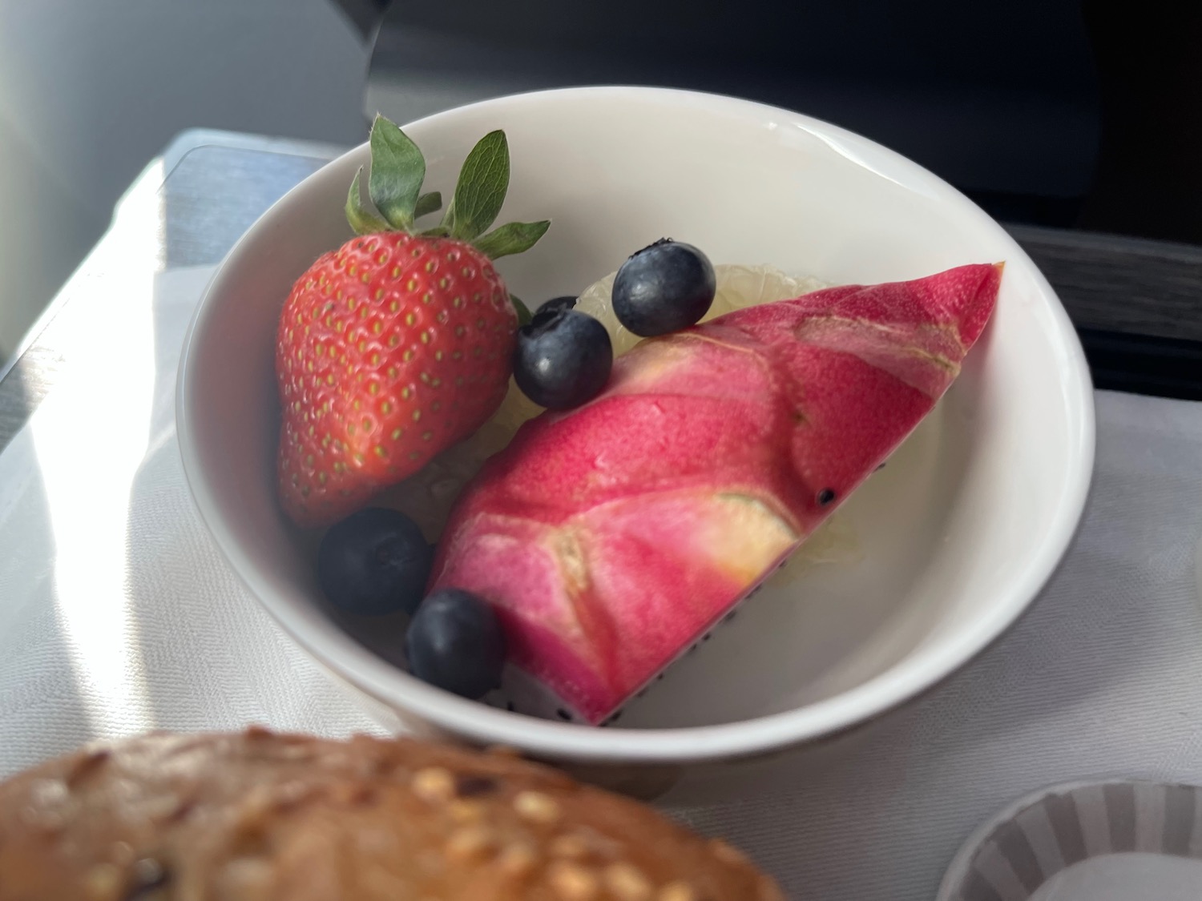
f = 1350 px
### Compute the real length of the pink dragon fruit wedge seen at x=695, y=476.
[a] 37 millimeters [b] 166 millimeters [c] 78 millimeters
c

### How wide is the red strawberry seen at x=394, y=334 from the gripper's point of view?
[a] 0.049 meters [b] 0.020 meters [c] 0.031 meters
c

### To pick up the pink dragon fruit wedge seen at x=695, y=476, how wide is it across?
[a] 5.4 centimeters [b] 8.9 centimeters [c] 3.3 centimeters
c

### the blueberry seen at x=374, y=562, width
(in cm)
1.5 centimeters

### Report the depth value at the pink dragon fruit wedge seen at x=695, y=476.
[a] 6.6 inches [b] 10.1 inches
a

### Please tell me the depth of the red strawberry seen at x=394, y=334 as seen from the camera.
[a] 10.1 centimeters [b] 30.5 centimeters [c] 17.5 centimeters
c

